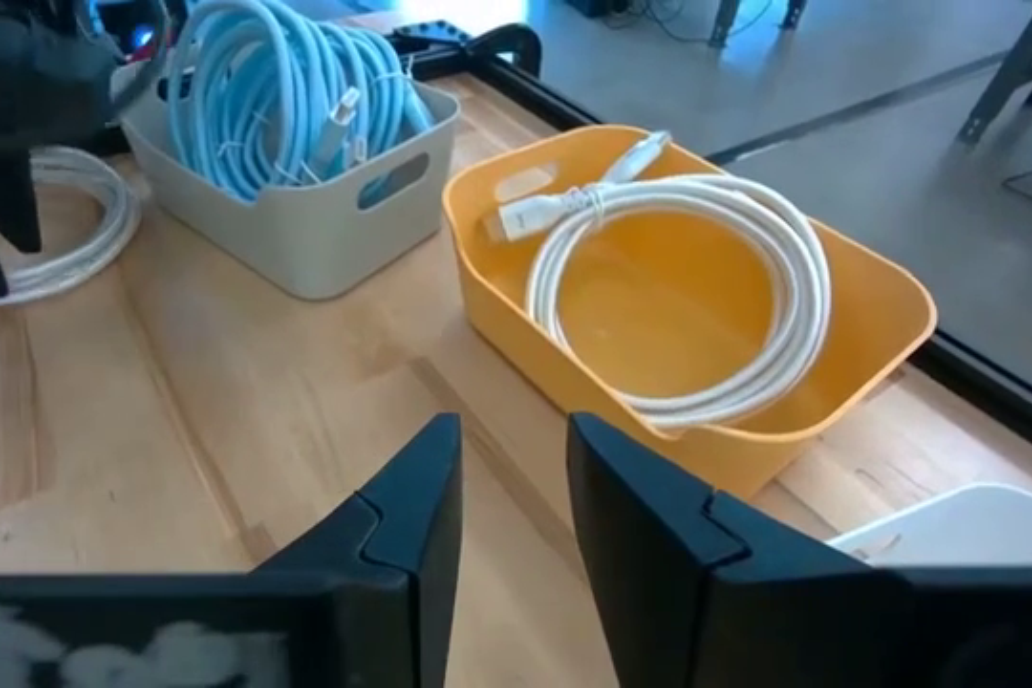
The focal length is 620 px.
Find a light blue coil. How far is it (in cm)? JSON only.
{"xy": [253, 41], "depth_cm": 34.7}
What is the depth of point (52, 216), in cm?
40.5
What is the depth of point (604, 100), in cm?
249.4
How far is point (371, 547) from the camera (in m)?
0.06
